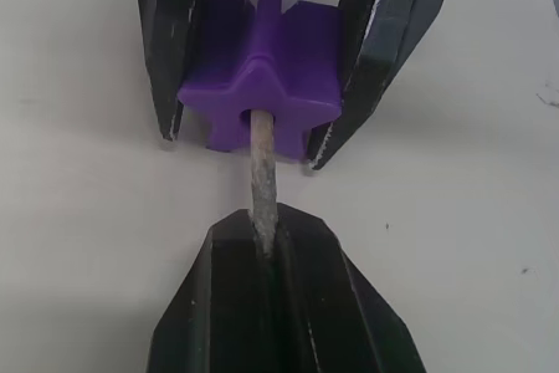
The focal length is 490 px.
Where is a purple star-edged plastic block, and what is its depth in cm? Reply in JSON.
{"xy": [268, 45], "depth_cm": 9.0}
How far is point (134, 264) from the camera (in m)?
0.097
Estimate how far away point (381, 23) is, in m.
0.090
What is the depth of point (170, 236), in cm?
10.1
